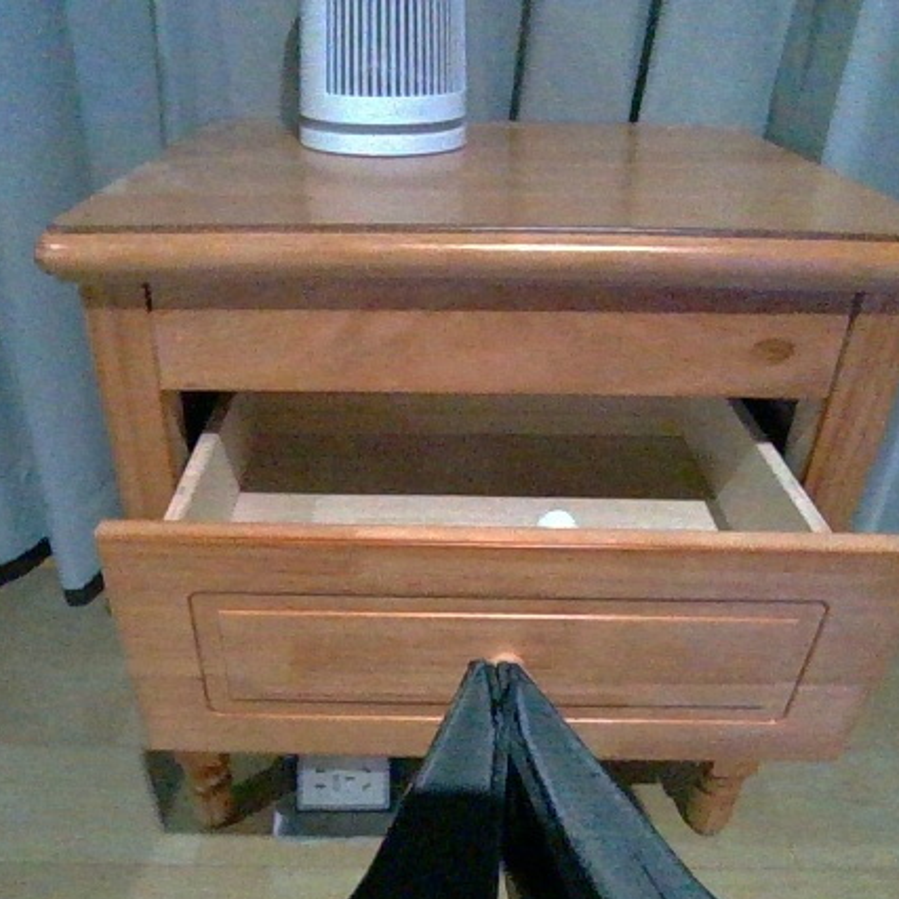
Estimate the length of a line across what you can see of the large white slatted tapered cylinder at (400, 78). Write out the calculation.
Real size ≈ 12.1 cm
Edge pixels: (297, 78), (466, 78)
Size in the image = 466 - 297 = 169 px
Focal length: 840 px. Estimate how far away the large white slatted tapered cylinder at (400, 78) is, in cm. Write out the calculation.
Depth = focal length * real size / size in the image = 840 * 12.1 / 169 = 60.1 cm
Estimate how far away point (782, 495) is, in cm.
46.8
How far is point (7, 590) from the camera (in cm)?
95.1
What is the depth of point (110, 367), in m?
0.452
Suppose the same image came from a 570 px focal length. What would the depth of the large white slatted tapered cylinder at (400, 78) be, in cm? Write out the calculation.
Depth = focal length * real size / size in the image = 570 * 12.1 / 169 = 40.8 cm
